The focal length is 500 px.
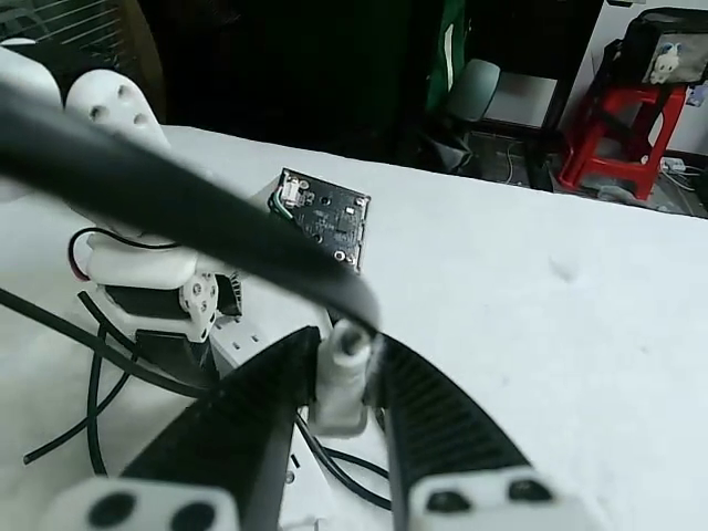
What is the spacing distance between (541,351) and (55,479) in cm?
28.7

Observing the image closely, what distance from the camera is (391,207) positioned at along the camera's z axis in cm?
44.4

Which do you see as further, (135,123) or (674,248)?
(674,248)

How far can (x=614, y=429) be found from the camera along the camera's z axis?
29.5 centimetres

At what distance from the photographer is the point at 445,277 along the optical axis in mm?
381

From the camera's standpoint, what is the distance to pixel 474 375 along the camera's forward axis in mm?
314

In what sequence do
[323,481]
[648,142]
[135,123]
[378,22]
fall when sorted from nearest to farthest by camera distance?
[135,123] → [323,481] → [378,22] → [648,142]

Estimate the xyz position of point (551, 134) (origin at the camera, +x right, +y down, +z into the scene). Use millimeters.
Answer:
(726, -511, 1939)

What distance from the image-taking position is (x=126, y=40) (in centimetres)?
104.8

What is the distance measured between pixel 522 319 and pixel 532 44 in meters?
1.585

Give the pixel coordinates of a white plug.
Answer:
[337, 382]

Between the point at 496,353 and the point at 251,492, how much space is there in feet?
0.894

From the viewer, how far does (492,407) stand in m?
0.296

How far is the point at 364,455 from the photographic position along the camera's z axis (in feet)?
0.872

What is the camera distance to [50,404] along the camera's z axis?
10.65 inches

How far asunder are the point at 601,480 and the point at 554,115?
177.9 cm

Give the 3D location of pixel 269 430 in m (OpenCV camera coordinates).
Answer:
(-0.018, 0.031, 0.094)

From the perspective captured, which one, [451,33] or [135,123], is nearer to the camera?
[135,123]
